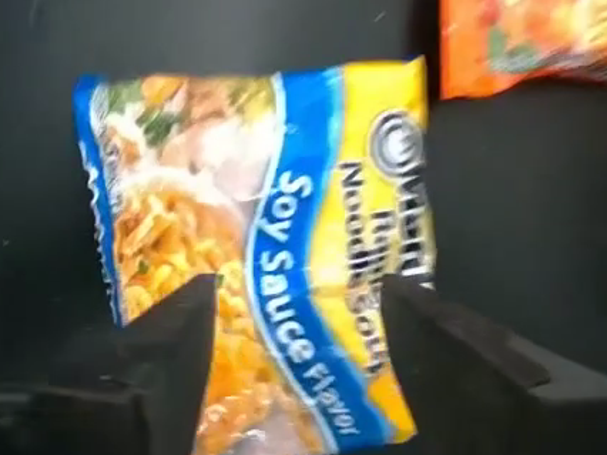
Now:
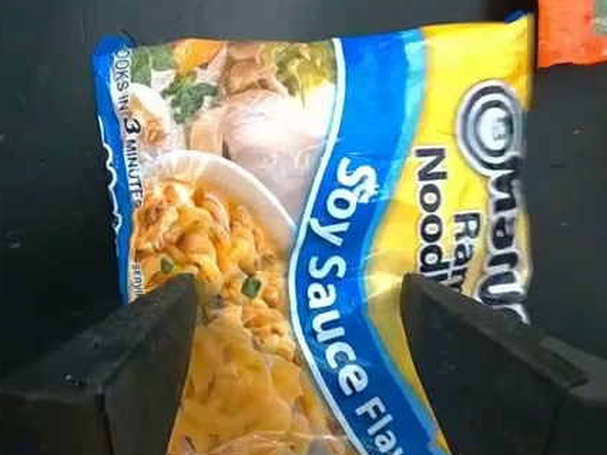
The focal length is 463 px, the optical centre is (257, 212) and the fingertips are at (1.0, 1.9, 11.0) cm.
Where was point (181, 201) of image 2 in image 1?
[156, 211]
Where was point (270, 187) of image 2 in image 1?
[228, 196]
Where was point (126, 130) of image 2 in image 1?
[105, 154]
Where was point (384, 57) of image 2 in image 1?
[311, 90]
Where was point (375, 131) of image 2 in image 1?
[309, 149]
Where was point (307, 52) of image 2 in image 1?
[253, 85]
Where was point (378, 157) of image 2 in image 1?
[313, 169]
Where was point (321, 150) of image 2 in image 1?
[267, 165]
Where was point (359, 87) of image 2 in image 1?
[295, 114]
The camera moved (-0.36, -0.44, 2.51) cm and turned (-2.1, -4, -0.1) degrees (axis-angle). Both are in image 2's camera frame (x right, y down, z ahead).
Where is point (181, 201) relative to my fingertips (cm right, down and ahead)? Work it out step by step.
Same point in image 1: (156, 211)
Lens distortion: small
Without the rotation = (156, 211) rotated by (2.1, 4, 0.1) degrees = (189, 194)
Shift in x = 189 - 181 = 8 px, too small to triangulate
Depth ≈ 10.0 cm
Right of the camera = (x - centre x) * depth / focal length = (181 - 257) * 10.0 / 463 = -1.6 cm
Down from the camera = (y - centre y) * depth / focal length = (201 - 212) * 10.0 / 463 = -0.2 cm
Offset = (right, down, depth) - fingertips = (-1.6, -0.2, 10.0) - (1.0, 1.9, 11.0) = (-2.6, -2.1, -1.0) cm
Between the fingers? no
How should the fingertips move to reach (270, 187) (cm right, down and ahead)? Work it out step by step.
Same point in image 1: (228, 196)
Lens distortion: small, but there's too little parallax to triangulate reliably
Depth ≈ 10.1 cm
Right of the camera = (x - centre x) * depth / focal length = (270 - 257) * 10.1 / 463 = 0.3 cm
Down from the camera = (y - centre y) * depth / focal length = (187 - 212) * 10.1 / 463 = -0.5 cm
Offset = (right, down, depth) - fingertips = (0.3, -0.5, 10.1) - (1.0, 1.9, 11.0) = (-0.7, -2.4, -0.9) cm
Between the fingers? no
